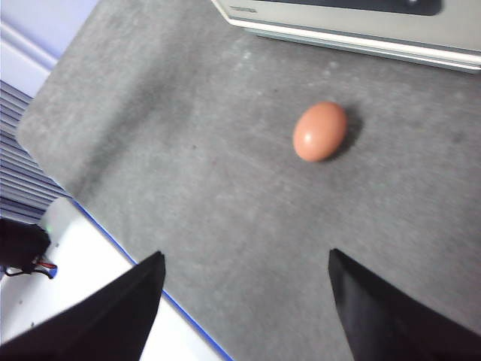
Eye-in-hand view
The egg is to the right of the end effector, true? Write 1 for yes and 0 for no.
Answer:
1
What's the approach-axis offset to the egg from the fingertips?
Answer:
193 millimetres.
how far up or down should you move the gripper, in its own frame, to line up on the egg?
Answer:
Up by 3 millimetres.
